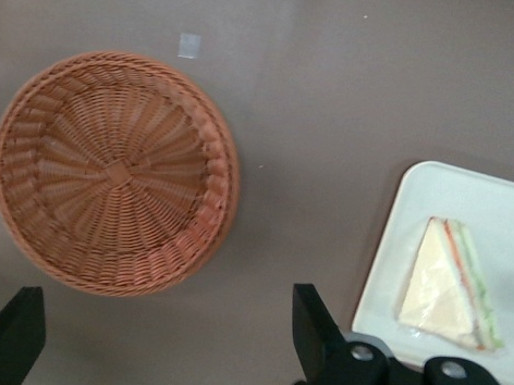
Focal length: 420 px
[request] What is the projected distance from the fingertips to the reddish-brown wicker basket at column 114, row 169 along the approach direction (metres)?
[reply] About 0.368m, forward only.
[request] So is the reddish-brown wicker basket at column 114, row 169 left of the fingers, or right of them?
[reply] Left!
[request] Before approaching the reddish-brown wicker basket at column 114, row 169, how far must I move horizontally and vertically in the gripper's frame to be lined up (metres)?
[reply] Move 0.090m to the left and 0.050m down.
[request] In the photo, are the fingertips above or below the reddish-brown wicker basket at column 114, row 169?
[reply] In the photo, the fingertips are below the reddish-brown wicker basket at column 114, row 169.
